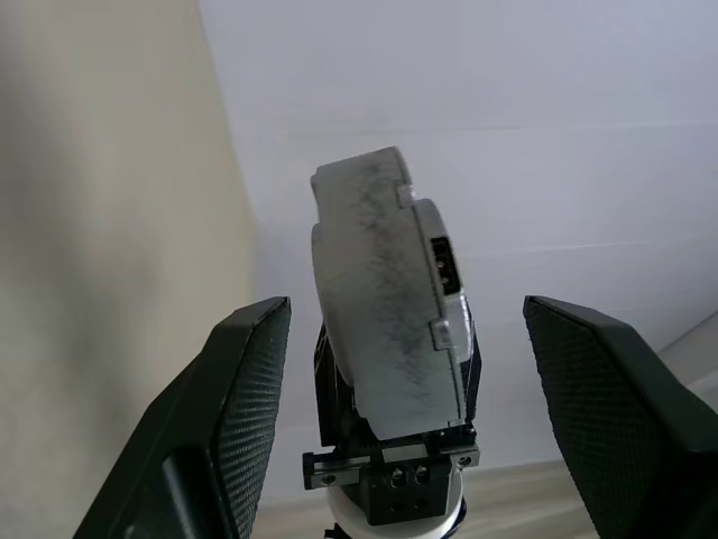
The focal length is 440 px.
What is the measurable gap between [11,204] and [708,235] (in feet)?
3.55

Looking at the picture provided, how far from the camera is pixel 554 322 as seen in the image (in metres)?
0.09

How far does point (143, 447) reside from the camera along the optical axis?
60mm

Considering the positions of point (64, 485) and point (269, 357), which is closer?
point (269, 357)

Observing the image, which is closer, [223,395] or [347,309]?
[223,395]

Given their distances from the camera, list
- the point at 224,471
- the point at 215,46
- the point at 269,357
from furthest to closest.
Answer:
1. the point at 215,46
2. the point at 269,357
3. the point at 224,471

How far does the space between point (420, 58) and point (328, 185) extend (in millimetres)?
548

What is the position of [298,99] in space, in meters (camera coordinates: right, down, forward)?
(-0.086, -0.247, 0.628)

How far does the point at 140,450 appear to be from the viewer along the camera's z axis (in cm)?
6.0

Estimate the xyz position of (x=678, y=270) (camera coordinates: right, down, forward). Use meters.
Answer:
(0.670, -0.005, 0.917)

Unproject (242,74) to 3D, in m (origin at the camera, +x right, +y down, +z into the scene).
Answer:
(-0.159, -0.270, 0.599)

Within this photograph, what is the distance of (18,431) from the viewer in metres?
0.17

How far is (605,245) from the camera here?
0.85 m

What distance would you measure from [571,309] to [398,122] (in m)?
0.60

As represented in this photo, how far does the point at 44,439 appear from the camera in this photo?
18.2cm

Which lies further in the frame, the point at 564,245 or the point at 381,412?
the point at 564,245

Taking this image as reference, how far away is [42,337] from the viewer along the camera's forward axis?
0.19 m

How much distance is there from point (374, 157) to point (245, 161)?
2.033 feet

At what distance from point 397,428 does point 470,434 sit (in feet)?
0.26

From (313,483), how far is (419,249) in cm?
11.7

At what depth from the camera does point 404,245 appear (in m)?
0.10

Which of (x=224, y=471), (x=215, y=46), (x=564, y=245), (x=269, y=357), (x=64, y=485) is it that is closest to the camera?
(x=224, y=471)

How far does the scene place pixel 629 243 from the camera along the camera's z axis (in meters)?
0.85
